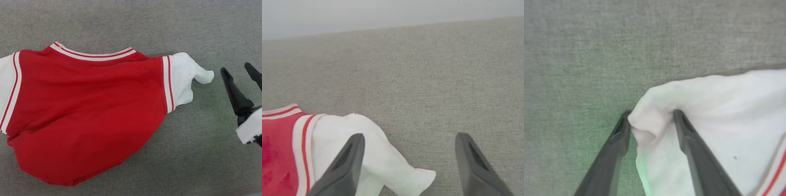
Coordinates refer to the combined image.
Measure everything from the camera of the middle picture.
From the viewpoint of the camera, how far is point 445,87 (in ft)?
0.866

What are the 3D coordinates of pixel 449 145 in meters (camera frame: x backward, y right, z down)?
(-0.217, 0.055, 0.047)

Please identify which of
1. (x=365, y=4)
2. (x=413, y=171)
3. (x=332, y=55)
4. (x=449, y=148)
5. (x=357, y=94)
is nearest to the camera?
(x=413, y=171)

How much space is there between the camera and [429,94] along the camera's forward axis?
26.1cm

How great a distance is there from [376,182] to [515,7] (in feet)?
1.610

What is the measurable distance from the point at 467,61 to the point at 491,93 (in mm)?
61

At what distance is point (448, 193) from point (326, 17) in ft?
1.589

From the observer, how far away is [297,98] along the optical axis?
29.4 cm

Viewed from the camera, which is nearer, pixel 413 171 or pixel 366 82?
pixel 413 171

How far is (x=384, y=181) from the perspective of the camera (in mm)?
171

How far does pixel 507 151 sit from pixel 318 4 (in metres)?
0.485

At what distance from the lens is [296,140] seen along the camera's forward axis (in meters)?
0.192

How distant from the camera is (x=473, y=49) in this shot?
305 millimetres

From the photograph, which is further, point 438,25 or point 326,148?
point 438,25

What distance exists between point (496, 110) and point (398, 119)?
0.345 ft

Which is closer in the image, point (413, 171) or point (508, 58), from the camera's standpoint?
point (413, 171)

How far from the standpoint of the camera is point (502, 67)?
273 millimetres

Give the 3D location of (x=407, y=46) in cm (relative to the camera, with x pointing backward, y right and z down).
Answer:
(-33.2, 2.2, -7.6)

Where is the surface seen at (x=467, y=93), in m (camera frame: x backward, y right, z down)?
(-0.254, 0.085, -0.005)

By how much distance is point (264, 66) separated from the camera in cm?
35.9

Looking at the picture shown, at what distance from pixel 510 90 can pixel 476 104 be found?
4.5 cm

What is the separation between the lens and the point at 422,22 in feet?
1.732

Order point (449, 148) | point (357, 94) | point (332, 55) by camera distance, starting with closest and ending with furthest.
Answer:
point (449, 148), point (357, 94), point (332, 55)
